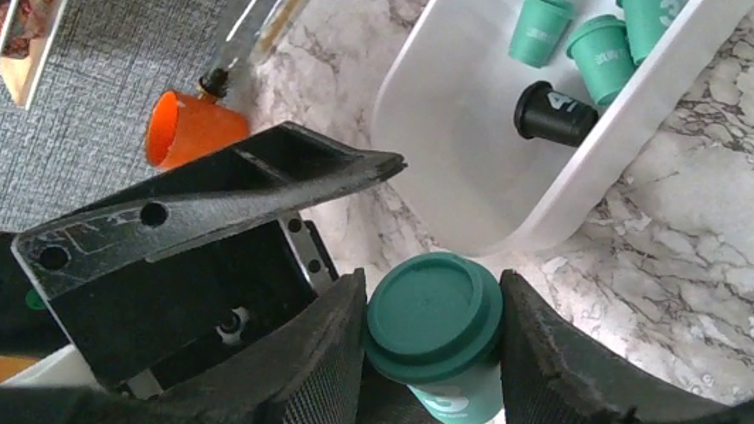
The teal-green cup-shaped coffee capsule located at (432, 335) is fixed in place. Closer to the camera or farther from it: which way does the tray located at (489, 190) have to go to reach it? Answer: Closer.
Which direction, right or left, takes the gripper farther from the tray located at (489, 190)? Answer: Left.
With respect to the image's vertical axis, is the teal-green cup-shaped coffee capsule displaced down or up from the tray located at (489, 190)? Answer: Down.
